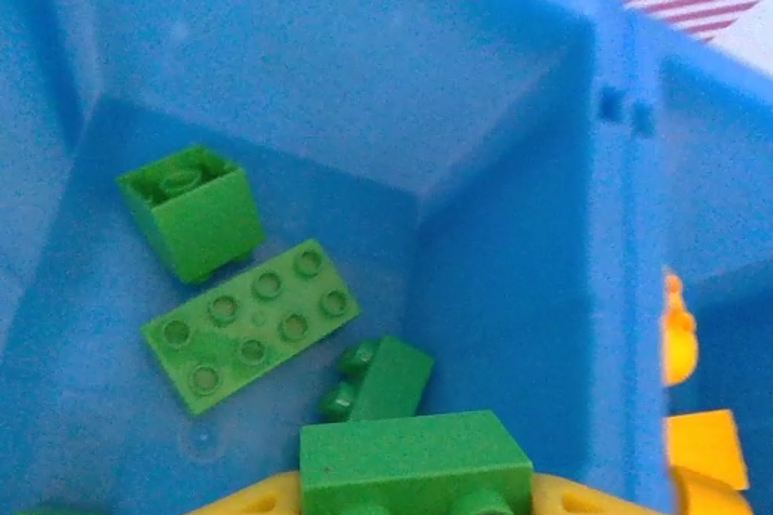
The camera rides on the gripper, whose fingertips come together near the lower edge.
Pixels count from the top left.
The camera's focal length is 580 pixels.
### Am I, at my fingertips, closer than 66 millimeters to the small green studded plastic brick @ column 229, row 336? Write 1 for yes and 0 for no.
0

